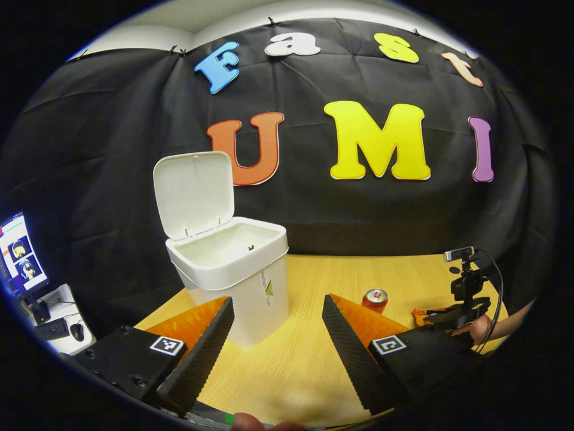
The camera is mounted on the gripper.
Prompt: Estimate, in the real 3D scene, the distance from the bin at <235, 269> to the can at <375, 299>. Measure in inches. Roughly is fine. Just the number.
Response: 12

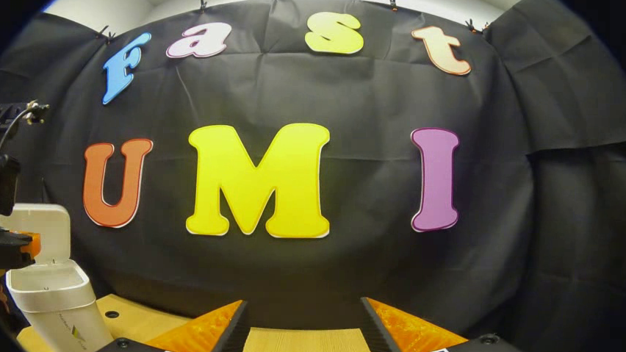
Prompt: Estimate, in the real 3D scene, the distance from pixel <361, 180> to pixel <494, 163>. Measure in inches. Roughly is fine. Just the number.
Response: 19

